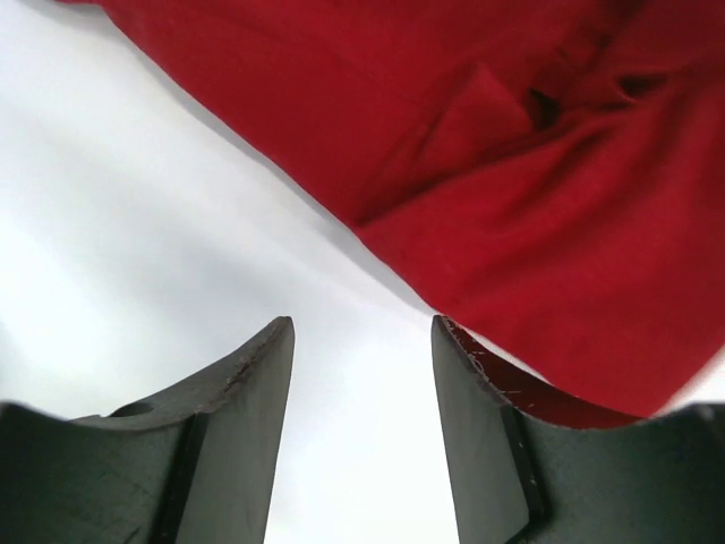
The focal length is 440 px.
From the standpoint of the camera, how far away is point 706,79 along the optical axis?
20.8cm

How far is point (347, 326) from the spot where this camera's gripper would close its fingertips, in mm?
102

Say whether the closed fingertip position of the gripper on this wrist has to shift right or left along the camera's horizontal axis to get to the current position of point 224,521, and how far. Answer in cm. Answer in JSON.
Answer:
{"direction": "left", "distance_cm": 2.4}

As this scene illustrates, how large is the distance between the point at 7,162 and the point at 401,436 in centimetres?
27.1

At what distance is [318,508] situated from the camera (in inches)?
10.53

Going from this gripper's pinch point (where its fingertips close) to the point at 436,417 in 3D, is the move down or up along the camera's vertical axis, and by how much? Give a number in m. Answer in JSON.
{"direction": "down", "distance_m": 0.065}

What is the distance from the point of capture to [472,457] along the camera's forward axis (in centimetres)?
9.7

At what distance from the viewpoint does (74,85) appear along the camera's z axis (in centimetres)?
23.7

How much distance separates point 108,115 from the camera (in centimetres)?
23.9

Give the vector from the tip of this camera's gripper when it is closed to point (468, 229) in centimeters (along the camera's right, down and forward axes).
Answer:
(5.4, -4.1, 7.8)

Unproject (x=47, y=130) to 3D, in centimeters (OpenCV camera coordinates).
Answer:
(-17.6, -8.0, 24.1)

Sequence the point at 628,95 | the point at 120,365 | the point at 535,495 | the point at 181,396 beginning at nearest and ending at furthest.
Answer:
the point at 535,495 → the point at 181,396 → the point at 628,95 → the point at 120,365

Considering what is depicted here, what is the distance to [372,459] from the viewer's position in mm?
261

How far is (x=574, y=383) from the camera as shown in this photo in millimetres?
236

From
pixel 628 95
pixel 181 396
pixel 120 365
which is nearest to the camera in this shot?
pixel 181 396

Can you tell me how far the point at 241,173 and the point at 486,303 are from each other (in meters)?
0.148

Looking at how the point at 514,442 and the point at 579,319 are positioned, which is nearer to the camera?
the point at 514,442

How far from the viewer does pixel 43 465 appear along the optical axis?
0.132 feet

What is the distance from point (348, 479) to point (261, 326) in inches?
4.17

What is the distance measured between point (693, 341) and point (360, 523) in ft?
0.707

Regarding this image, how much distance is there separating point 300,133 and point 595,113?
0.146m

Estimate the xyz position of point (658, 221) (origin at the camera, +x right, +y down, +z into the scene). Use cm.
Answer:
(15.0, -2.8, 22.5)

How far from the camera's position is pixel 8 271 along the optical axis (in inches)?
9.95

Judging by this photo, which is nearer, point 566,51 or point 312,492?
point 566,51

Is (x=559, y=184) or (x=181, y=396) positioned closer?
(x=181, y=396)

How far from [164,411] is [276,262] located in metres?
0.176

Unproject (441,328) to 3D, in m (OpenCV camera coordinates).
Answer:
(0.023, 0.016, 0.139)
